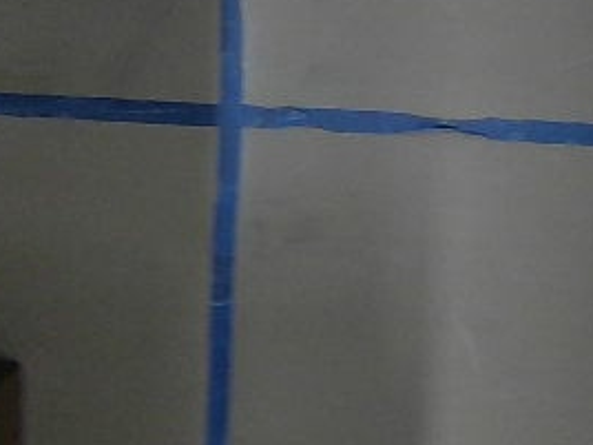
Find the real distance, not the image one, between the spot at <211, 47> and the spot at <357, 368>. 0.16 m.
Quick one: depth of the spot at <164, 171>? 0.46 m.
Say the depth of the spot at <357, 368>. 0.47 m.
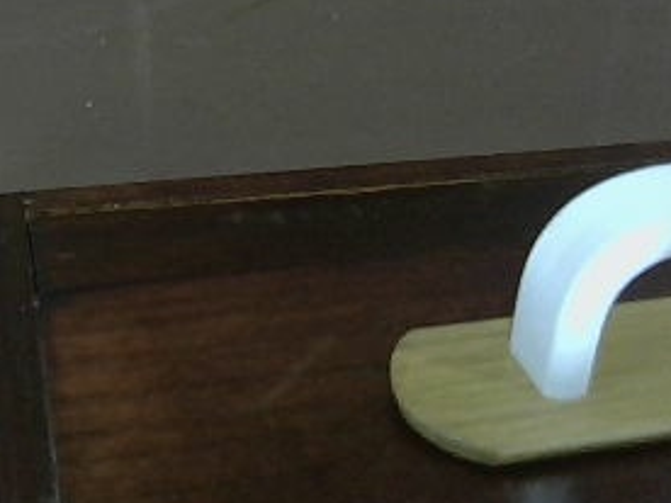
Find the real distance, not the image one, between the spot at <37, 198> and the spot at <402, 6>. 0.11 m.
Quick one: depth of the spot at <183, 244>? 0.28 m.
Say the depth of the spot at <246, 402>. 0.23 m.
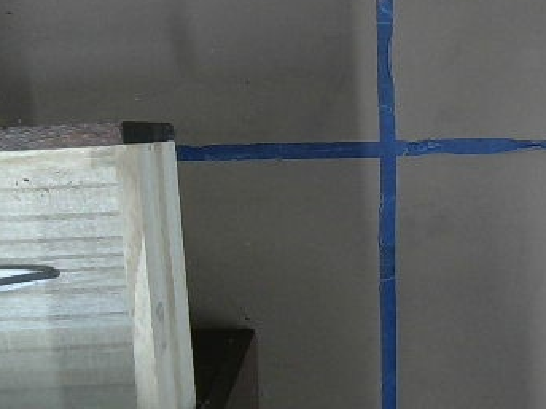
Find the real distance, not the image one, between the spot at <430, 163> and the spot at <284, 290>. 0.13 m.
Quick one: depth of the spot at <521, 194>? 0.46 m.
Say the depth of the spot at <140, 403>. 0.31 m.
